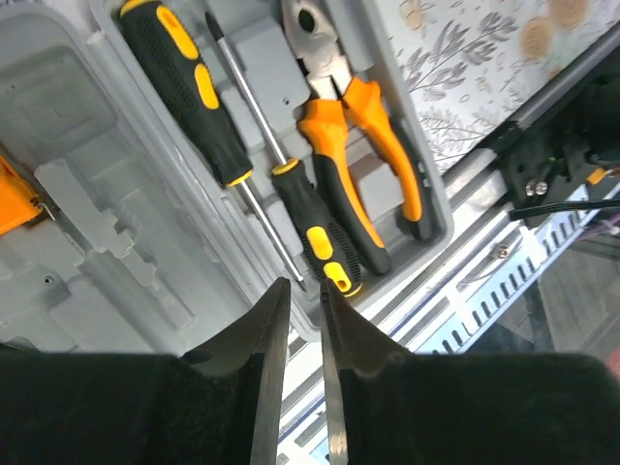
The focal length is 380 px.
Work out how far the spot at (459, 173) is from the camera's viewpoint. 26 cm
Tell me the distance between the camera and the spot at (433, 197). 23 cm
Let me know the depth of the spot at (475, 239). 28 cm
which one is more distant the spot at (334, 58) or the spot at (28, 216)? the spot at (334, 58)
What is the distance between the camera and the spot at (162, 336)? 20 cm
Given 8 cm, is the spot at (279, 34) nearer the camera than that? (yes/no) no
